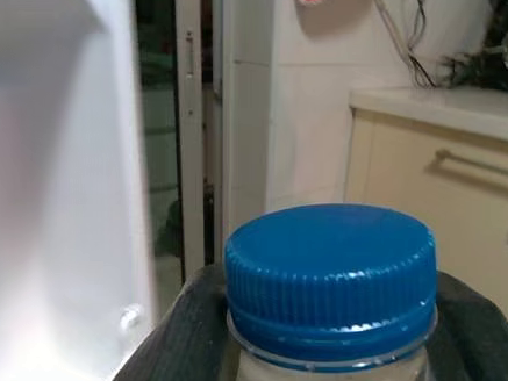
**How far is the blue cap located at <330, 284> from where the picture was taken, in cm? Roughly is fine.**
6 cm.

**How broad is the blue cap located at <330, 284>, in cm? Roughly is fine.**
3 cm.

